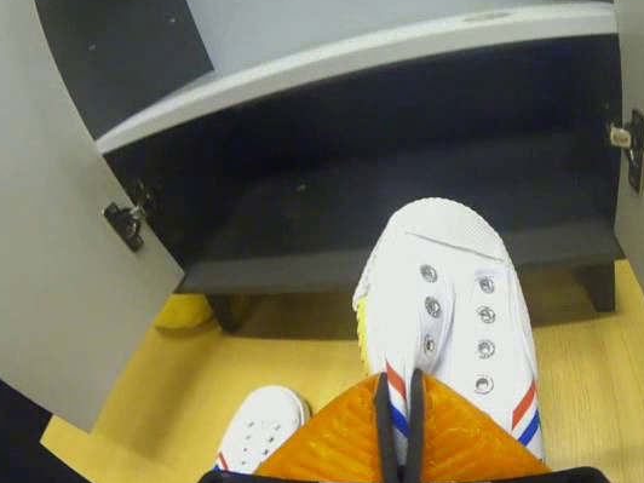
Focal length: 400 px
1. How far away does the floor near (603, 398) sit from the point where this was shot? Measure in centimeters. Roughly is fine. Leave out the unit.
26
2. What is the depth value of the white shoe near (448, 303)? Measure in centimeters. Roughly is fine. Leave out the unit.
15
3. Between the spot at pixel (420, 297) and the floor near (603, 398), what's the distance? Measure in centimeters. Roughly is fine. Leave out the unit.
28
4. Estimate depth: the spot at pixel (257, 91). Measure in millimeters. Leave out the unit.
260
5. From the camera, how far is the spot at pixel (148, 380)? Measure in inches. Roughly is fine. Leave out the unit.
20
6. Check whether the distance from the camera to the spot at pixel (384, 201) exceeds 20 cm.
Yes.
